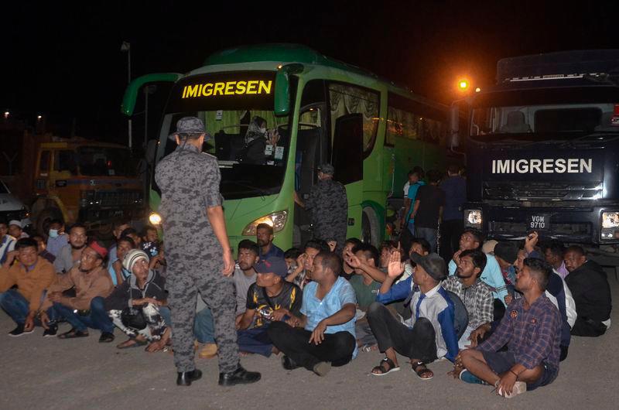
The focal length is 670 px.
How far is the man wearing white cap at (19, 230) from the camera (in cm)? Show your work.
Edges: (9, 233), (28, 233)
True span ≈ 27.3 cm
Span in pixels = 28 - 9 = 19 px
Depth = focal length · true span / span in pixels = 670 · 27.3 / 19 = 962.7 cm
